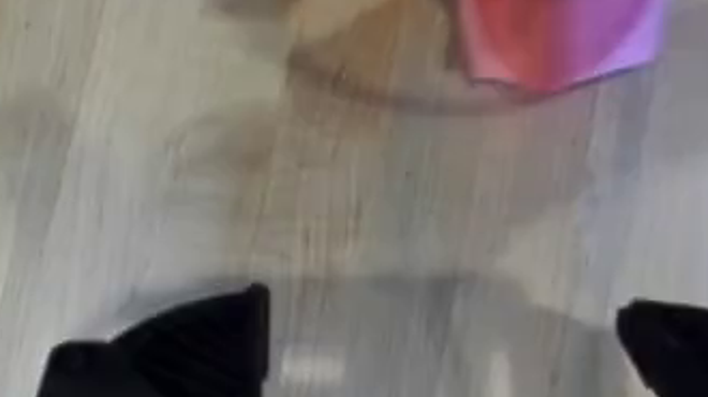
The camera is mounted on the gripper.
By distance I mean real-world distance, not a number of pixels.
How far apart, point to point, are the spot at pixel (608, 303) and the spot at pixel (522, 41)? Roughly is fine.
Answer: 12 centimetres
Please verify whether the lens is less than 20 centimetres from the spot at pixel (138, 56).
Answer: no
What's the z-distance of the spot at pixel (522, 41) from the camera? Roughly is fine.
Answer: 34 centimetres
